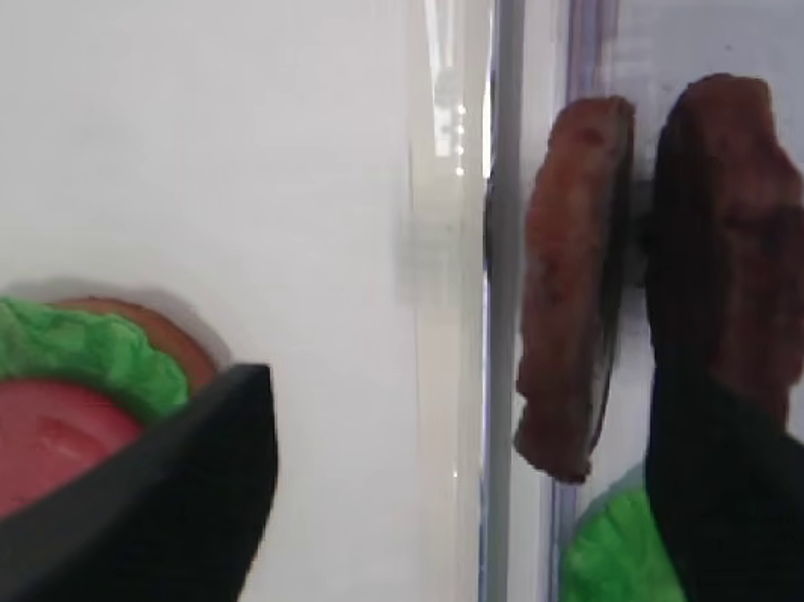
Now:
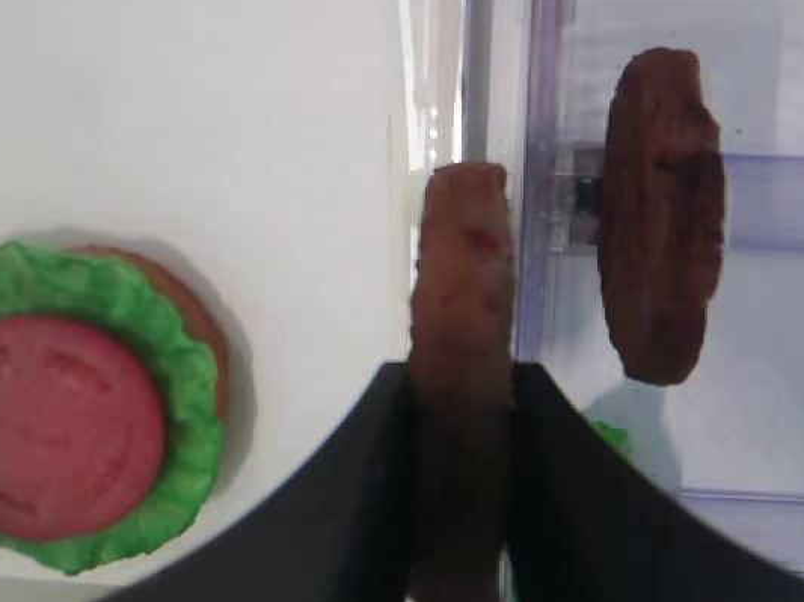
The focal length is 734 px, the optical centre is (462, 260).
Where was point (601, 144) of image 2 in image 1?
[648, 176]
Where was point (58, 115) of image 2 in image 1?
[50, 157]
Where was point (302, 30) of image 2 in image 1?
[310, 58]
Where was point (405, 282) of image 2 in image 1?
[430, 331]
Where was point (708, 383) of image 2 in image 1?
hidden
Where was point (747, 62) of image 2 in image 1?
out of view
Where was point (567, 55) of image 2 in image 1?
[608, 75]
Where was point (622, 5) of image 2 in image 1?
[670, 17]
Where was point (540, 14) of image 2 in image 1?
[576, 30]
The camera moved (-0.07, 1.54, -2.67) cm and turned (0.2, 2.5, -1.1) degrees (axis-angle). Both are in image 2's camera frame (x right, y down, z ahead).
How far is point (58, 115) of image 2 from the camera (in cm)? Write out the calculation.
Same point in image 1: (50, 157)
Lens distortion: small
With the camera's turn undone = (50, 157) rotated by (-0.2, -2.5, 1.1) degrees = (9, 149)
Disparity in x = 9 − 58 = -49 px
Pixels from centre = 9 − 462 = -453 px
Depth = (focal length × move right − pixels from centre × move ahead) ÷ disparity = (734 × (-0.07) − (-453) × (-2.67)) ÷ (-49) = (-51.38 − 1209.51) ÷ (-49) = -1260.89 ÷ (-49) = 25.7 cm
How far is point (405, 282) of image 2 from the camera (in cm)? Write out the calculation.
Same point in image 1: (430, 331)
Lens distortion: small
With the camera's turn undone = (430, 331) rotated by (-0.2, -2.5, 1.1) degrees = (396, 333)
Disparity in y = 333 − 282 = 51 px
Pixels from centre = 333 − 260 = 73 px
Depth = (focal length × move down − pixels from centre × move ahead) ÷ disparity = (734 × 1.54 − 73 × (-2.67)) ÷ 51 = (1130.36 − (-194.91)) ÷ 51 = 1325.27 ÷ 51 = 26.0 cm
